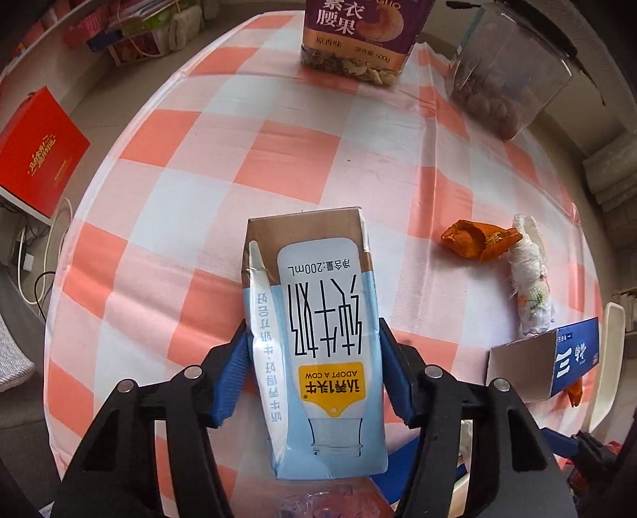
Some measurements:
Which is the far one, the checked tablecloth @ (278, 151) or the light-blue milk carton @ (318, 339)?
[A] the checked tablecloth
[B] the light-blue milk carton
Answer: A
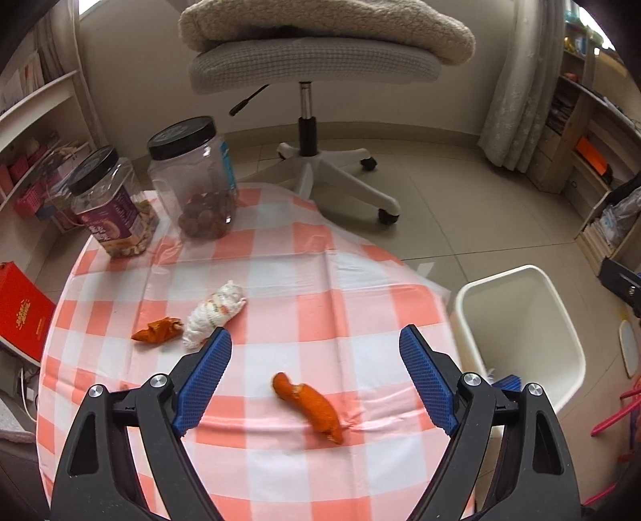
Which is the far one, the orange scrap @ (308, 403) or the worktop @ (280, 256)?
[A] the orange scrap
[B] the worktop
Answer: B
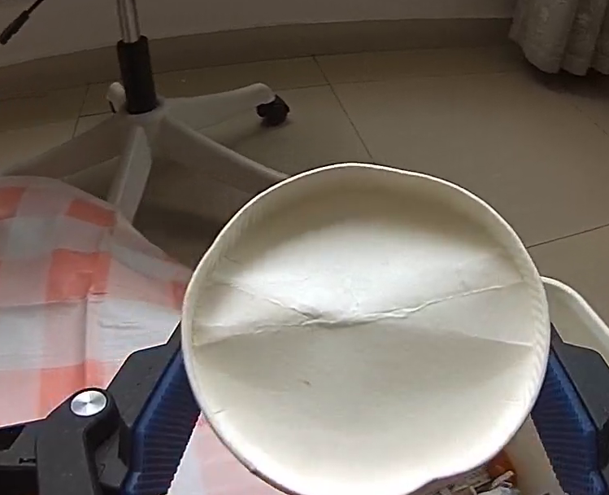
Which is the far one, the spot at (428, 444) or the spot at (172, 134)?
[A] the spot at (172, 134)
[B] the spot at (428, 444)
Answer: A
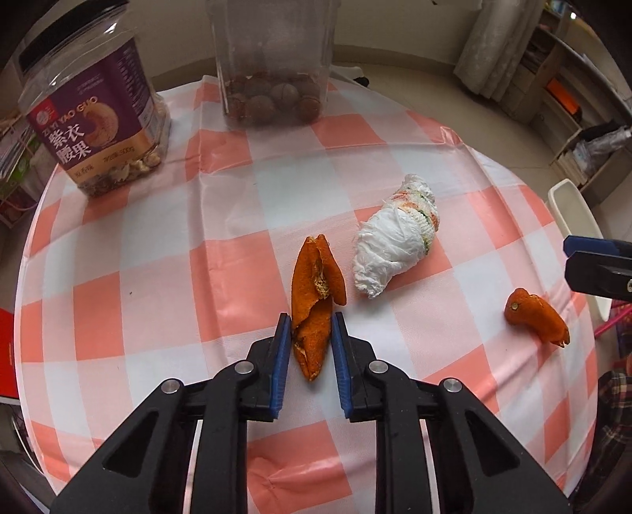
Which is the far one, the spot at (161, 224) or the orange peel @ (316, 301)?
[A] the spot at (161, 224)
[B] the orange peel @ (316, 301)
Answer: A
